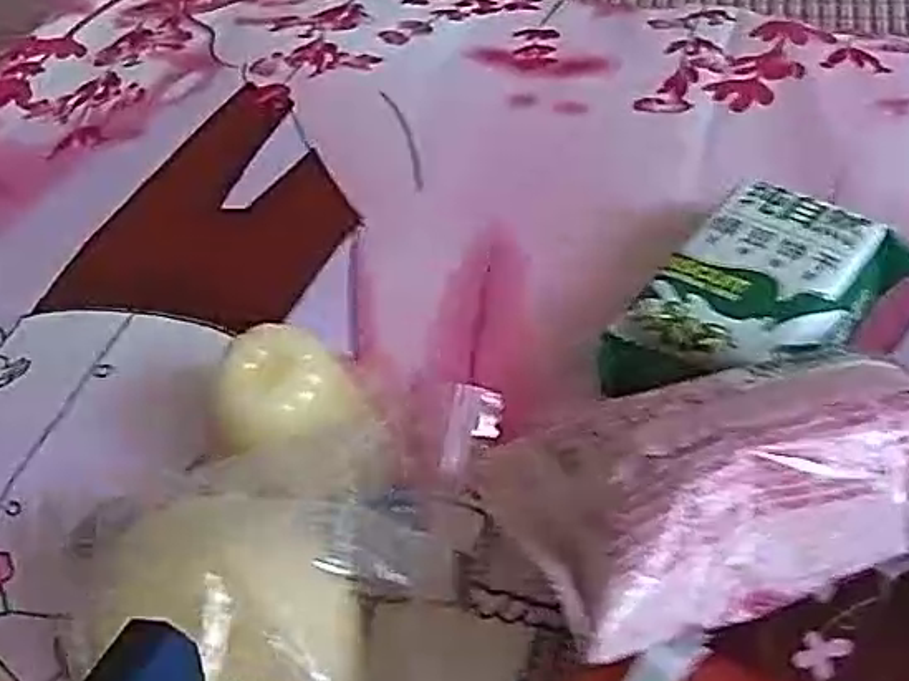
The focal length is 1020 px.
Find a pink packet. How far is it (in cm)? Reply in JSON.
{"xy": [711, 501], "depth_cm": 17.4}
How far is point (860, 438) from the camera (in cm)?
18.4
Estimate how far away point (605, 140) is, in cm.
30.4
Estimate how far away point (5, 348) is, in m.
0.253
